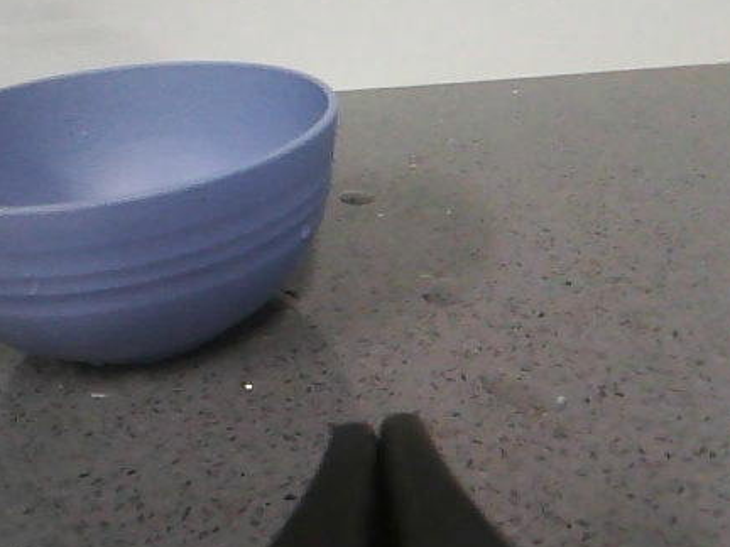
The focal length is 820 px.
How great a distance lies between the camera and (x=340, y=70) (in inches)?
22.03

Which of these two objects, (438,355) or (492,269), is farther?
(492,269)

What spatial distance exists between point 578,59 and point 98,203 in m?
0.428

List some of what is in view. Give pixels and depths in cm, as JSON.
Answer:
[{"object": "grey stone counter", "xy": [593, 291], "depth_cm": 29.4}, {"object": "periwinkle ribbed bowl", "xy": [107, 206], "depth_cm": 20.5}]

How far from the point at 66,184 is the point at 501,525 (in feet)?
0.698

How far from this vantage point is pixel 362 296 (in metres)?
0.304

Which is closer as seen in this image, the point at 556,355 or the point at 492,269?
the point at 556,355

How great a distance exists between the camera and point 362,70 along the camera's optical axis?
559mm

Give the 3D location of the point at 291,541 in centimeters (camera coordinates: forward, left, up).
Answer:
(8.3, 0.7, -2.7)

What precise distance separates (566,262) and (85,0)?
0.386 metres

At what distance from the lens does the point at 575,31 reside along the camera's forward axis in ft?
1.793

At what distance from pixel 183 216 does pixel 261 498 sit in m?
0.075

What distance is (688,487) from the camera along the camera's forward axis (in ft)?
0.678

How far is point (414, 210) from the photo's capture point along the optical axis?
0.369 meters

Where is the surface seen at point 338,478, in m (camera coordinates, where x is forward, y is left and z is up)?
(0.095, 0.003, -0.023)

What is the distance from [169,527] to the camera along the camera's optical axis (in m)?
0.208

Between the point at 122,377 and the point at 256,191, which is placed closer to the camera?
the point at 256,191

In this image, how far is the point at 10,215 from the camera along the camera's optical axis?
204mm
